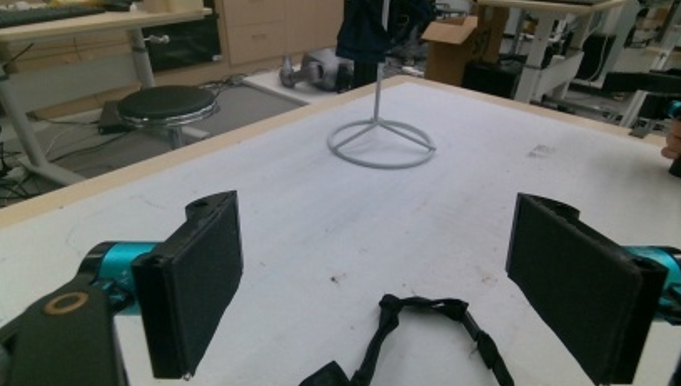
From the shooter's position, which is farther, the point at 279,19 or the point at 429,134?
the point at 279,19

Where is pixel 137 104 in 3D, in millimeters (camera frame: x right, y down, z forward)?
(-656, -286, 1159)

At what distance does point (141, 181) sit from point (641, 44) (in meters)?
4.934

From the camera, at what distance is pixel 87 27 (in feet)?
3.733

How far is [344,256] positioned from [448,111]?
0.380 m

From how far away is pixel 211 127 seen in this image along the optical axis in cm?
204.2

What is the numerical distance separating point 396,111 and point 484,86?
73.05 inches

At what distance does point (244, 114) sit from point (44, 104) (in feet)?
3.312

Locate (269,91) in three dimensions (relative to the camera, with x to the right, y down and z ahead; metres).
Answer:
(-0.504, -0.723, 2.563)

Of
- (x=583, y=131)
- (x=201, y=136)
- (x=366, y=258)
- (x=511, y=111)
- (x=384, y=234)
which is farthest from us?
(x=201, y=136)

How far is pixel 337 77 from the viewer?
8.144ft

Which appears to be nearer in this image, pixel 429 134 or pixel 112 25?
pixel 429 134

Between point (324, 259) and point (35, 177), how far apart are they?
1761 millimetres

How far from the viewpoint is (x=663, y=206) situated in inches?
14.66

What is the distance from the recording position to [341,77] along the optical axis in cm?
248.9

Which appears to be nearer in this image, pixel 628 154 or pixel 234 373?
pixel 234 373

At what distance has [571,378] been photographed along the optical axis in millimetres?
210

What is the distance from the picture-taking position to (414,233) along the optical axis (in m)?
0.317

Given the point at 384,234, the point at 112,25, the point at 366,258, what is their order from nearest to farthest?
the point at 366,258, the point at 384,234, the point at 112,25

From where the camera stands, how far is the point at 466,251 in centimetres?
29.9

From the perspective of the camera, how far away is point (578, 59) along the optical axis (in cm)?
230.1

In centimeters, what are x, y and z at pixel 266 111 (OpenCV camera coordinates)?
(-47.1, -51.8, 229.0)
